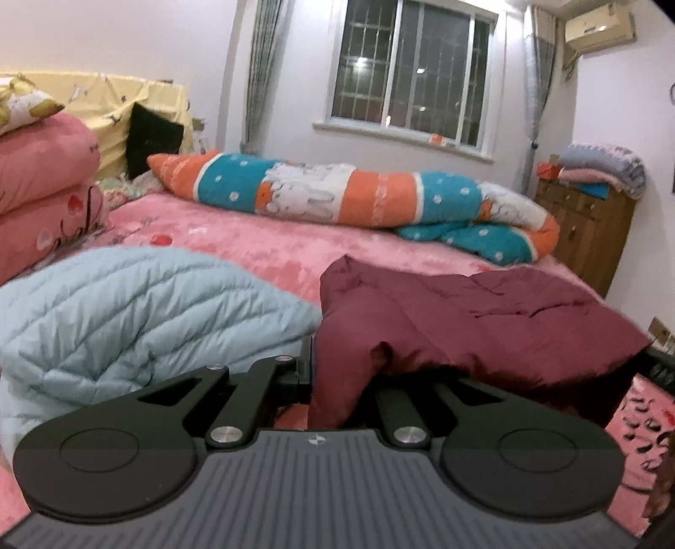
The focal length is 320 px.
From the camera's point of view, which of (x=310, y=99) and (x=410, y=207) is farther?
(x=310, y=99)

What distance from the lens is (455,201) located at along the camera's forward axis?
0.843m

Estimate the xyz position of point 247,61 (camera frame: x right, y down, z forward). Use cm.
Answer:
(-55.8, -149.4, 187.0)

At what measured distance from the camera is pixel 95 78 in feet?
2.436

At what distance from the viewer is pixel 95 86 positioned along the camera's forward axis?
0.751 meters

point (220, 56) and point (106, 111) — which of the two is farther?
point (220, 56)

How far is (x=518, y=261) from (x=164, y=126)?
4.700 feet

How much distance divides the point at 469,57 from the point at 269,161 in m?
2.023

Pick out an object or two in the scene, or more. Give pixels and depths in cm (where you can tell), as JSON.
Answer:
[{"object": "wooden cabinet", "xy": [591, 228]}, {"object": "pink bed", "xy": [262, 241], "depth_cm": 74.0}, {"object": "maroon padded coat", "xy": [485, 321]}, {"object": "pale blue quilted coat", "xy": [127, 308]}]

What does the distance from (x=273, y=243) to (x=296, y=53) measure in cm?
191.7

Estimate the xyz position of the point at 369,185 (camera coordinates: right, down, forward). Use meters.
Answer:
(0.136, -0.239, 0.892)

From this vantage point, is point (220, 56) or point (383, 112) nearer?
point (220, 56)

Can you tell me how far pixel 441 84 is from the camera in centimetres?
196.5

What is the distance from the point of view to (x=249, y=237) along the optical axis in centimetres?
75.2

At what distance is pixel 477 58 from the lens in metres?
1.807

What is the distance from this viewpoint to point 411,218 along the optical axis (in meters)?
0.863

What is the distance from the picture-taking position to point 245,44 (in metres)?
1.815

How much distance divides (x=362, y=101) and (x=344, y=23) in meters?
0.706
